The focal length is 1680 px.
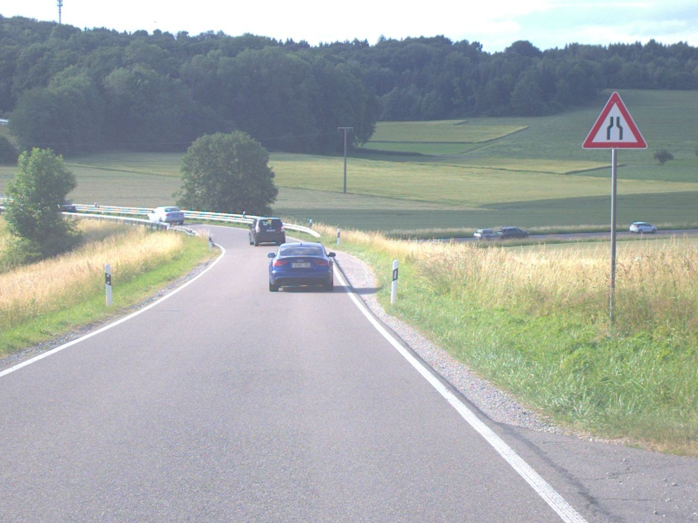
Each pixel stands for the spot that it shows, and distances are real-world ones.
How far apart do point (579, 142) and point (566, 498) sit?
12208mm

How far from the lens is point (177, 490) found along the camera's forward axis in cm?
1028

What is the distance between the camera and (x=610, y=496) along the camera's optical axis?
33.3 ft

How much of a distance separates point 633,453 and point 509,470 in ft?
5.45

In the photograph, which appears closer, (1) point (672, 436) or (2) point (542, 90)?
(1) point (672, 436)

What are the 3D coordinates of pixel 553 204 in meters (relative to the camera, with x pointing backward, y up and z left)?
(-22.03, 0.74, -2.68)

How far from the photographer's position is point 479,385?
61.9 ft

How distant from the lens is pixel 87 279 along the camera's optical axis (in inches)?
1768

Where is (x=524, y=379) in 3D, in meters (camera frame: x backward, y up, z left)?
(-18.43, -1.29, -1.92)

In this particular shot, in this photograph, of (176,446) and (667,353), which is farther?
(667,353)

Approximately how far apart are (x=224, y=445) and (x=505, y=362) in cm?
858

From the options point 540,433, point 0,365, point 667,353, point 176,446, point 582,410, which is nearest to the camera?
point 176,446

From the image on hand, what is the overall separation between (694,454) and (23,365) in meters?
11.0

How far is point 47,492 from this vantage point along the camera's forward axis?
33.6ft

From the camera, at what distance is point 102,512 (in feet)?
30.9

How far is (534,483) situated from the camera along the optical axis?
1060 cm

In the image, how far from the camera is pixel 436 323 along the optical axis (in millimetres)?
30130

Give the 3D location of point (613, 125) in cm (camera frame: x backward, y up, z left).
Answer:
(-2179, 175, -342)

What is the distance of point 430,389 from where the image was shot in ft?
57.3

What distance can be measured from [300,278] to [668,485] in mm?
35416

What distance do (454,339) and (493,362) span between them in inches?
207

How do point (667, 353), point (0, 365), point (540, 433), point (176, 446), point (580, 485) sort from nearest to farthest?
point (580, 485) → point (176, 446) → point (540, 433) → point (667, 353) → point (0, 365)

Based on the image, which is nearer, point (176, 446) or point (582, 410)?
point (176, 446)
